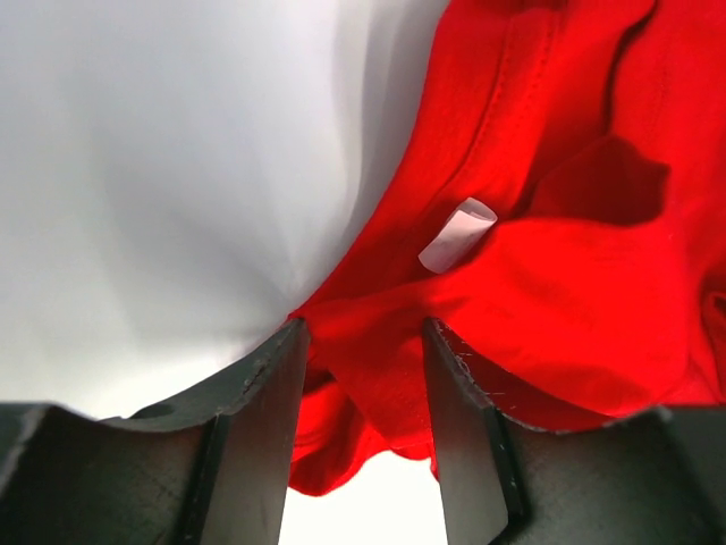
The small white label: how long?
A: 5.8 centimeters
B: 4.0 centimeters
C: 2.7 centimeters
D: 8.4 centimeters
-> C
